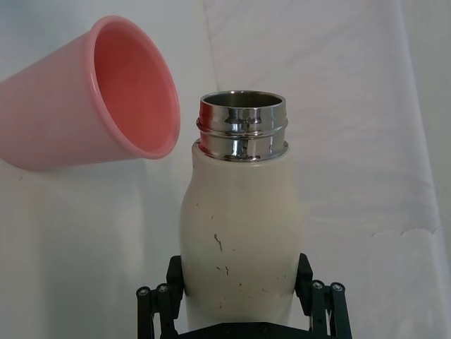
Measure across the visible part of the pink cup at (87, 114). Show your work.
True size ≈ 5.7 cm
Opposite edges: (80, 36), (92, 162)
Size in pixels = √((92 − 80)² + (162 − 36)²) = 127 px
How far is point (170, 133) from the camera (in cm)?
15.8
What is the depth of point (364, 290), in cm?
42.0
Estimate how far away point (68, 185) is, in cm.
18.2
